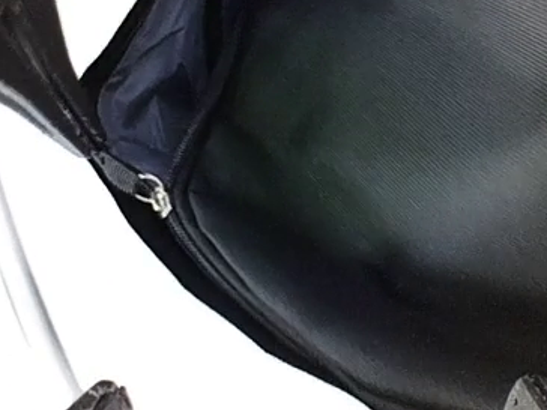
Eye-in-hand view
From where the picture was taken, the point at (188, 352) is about 0.28 m away.
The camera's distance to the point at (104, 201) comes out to 0.31 m.
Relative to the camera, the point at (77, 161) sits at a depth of 0.32 m.
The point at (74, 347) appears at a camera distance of 0.32 m.
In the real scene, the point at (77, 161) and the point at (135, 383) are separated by 0.14 m, point to point.
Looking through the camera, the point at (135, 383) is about 0.30 m away.
